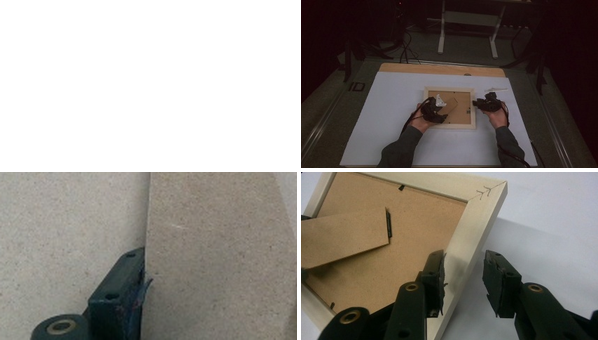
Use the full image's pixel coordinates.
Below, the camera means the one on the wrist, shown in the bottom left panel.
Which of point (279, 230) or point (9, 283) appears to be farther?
point (9, 283)

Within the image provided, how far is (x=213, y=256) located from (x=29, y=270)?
0.094 metres

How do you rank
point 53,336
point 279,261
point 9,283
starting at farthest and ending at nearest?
point 9,283
point 279,261
point 53,336

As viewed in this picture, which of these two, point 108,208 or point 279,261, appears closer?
point 279,261

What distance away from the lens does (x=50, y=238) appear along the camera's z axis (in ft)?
0.502

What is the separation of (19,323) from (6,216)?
2.15 inches

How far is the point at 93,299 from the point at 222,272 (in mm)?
36

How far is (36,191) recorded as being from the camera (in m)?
0.161

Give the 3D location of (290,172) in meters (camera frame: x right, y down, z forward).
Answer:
(0.078, -0.046, 0.159)

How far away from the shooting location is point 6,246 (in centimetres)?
15.3

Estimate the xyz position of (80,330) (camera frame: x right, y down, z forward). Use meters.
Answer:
(-0.014, 0.015, 0.067)

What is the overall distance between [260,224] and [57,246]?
95mm

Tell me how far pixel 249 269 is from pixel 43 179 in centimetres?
11.8

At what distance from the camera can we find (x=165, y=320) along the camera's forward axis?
0.264ft

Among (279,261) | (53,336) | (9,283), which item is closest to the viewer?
(53,336)

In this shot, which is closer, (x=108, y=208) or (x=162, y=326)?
(x=162, y=326)

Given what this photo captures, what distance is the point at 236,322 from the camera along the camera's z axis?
0.079 meters

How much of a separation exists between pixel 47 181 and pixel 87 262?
50mm

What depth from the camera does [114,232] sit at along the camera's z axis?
0.145 m

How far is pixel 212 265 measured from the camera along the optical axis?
8.7 cm

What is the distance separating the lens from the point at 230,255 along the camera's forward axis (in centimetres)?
8.8

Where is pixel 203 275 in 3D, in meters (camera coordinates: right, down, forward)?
(0.016, 0.005, 0.086)

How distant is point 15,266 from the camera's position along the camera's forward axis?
0.150m
